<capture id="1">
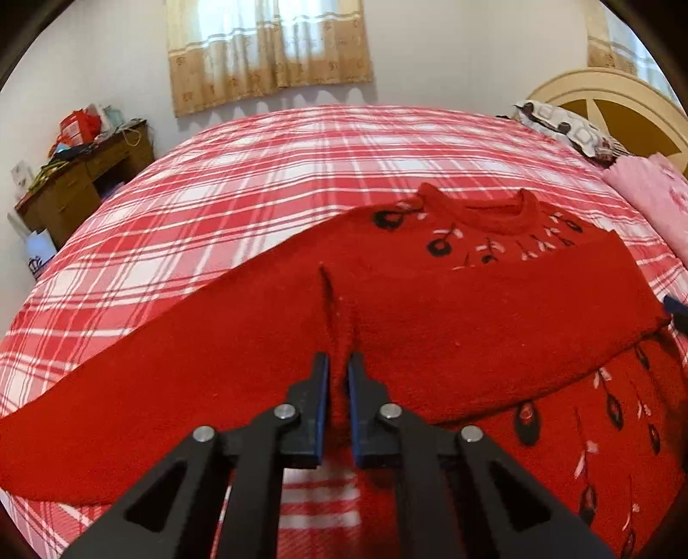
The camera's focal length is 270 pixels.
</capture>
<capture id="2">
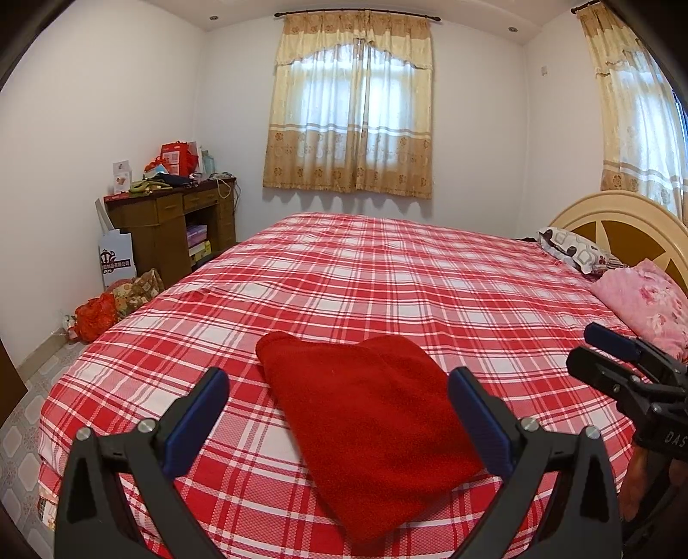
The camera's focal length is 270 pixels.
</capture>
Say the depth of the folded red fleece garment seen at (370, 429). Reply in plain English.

Relative to the camera, the folded red fleece garment seen at (370, 429) sits at a depth of 22.6 centimeters.

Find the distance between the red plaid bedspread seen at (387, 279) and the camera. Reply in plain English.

From the viewpoint of this photo, the red plaid bedspread seen at (387, 279) is 65.8 centimeters away.

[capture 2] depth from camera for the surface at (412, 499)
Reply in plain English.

Measured from the camera, the surface at (412, 499) is 16.3 centimeters away.

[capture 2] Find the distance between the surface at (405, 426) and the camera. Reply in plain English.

The scene depth at the surface at (405, 426) is 22.6 centimeters.

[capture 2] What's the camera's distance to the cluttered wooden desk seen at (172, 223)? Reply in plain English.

The cluttered wooden desk seen at (172, 223) lies at roughly 149.6 centimeters from the camera.

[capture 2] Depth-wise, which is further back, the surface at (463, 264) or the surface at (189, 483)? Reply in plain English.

Comparing the surface at (463, 264) with the surface at (189, 483), the object at greater depth is the surface at (463, 264).

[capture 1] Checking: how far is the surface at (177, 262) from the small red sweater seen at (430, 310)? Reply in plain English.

The actual distance between the surface at (177, 262) and the small red sweater seen at (430, 310) is close to 23.1 centimeters.

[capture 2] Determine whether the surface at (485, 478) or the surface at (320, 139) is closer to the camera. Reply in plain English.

Of the surface at (485, 478) and the surface at (320, 139), the camera is closer to the surface at (485, 478).

